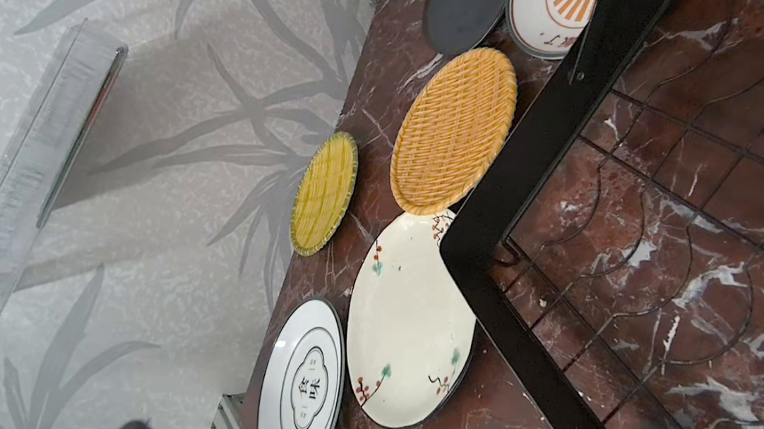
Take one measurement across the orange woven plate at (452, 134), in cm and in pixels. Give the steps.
Physical size ≈ 17.8 cm
Edges: (402, 207), (504, 55)
Size in the image = sqrt((504 - 402)^2 + (207 - 55)^2) = 183 px
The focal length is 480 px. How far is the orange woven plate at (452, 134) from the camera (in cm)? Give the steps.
Depth = focal length * physical size / size in the image = 480 * 17.8 / 183 = 46.7 cm
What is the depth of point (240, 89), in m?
0.798
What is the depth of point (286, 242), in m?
0.846
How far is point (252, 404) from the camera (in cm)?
70.7
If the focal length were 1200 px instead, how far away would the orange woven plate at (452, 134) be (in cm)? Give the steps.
Depth = focal length * physical size / size in the image = 1200 * 17.8 / 183 = 116.7 cm
